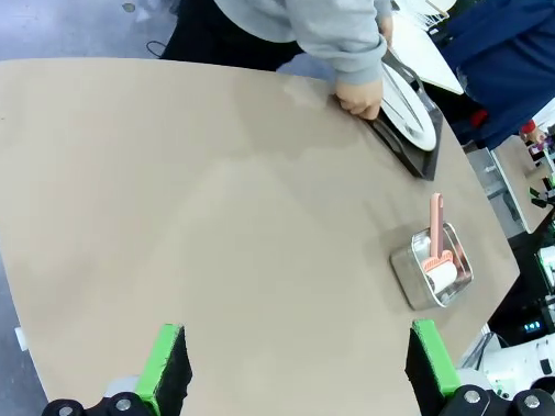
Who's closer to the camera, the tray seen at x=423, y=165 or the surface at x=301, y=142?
the surface at x=301, y=142

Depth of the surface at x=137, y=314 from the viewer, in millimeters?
347 mm

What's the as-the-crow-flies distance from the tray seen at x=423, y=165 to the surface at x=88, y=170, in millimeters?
706 mm

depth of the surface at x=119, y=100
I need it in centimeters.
43.9 cm

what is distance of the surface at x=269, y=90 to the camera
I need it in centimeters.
62.9 cm

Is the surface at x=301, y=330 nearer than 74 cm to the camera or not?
yes

